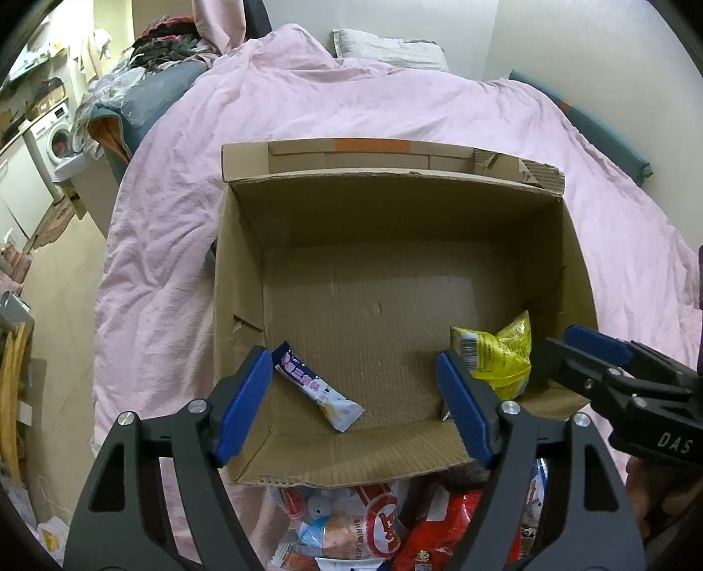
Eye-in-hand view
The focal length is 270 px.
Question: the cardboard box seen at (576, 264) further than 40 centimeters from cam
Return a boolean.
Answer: False

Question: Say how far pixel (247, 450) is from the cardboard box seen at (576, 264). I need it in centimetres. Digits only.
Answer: 29.0

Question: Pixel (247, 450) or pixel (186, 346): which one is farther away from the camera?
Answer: pixel (186, 346)

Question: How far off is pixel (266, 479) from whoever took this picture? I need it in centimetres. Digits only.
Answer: 11.2

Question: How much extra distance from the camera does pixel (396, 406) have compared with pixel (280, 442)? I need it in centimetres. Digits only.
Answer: 3.6

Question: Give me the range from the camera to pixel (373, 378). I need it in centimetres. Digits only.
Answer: 22.1

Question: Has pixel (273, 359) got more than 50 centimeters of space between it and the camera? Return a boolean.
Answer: False

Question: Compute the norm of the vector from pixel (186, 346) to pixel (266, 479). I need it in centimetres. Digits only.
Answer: 17.0

